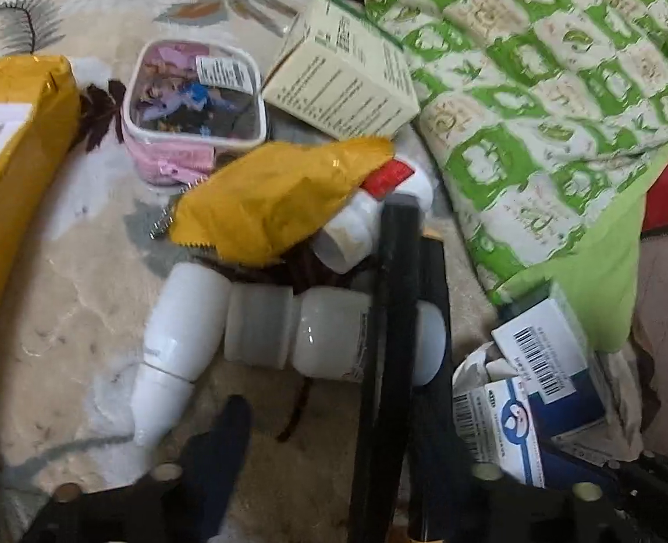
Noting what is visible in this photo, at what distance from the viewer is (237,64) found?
0.559 feet

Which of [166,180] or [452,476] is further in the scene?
[166,180]

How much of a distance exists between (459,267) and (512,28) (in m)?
0.170

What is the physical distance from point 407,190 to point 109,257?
129mm

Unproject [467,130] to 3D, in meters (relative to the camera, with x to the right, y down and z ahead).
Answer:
(0.070, -0.076, 0.171)

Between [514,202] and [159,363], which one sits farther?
[514,202]

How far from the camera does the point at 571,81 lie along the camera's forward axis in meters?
0.174

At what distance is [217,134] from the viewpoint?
13.8 centimetres

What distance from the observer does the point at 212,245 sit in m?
0.134

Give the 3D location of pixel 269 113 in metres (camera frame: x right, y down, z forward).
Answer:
(-0.035, -0.088, 0.183)

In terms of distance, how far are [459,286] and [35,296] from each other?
19.9 cm

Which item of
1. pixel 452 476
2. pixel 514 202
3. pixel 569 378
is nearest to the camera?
pixel 452 476

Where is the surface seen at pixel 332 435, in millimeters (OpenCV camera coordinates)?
(0, 63, 130)

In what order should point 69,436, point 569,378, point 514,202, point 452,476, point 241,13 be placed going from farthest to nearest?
point 241,13, point 514,202, point 569,378, point 69,436, point 452,476

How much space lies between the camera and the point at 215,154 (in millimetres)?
137

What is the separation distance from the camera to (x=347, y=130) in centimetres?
18.1

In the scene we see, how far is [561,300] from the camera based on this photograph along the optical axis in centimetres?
14.5

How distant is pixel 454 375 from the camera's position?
154mm

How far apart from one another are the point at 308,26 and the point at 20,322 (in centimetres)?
18.3

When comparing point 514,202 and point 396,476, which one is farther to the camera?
point 514,202

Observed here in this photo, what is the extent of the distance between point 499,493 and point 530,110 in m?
0.197

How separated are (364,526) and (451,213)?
0.534 feet

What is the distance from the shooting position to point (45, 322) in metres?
0.108
